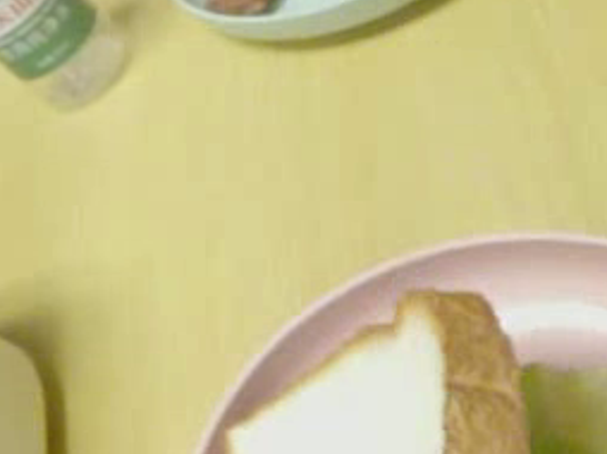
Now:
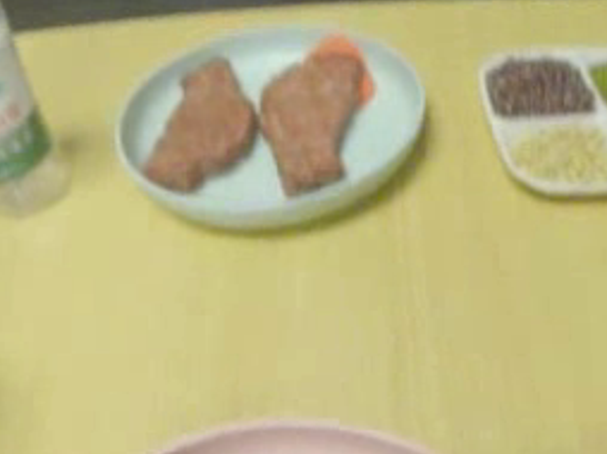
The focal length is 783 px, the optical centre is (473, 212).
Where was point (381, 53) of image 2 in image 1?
out of view
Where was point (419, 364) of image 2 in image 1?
[599, 136]
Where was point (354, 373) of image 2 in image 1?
[520, 165]
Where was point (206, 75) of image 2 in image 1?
out of view
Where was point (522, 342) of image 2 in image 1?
out of view
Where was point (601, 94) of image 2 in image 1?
out of view
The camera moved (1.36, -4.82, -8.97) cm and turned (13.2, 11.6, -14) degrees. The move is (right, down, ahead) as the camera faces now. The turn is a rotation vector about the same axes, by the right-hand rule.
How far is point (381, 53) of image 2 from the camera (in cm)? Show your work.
Same point in image 1: out of view, so can't triangulate
Estimated depth: about 57.0 cm
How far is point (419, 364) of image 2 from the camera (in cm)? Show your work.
Same point in image 1: (599, 136)
Lens distortion: too large to triangulate
Estimated depth: about 39.3 cm
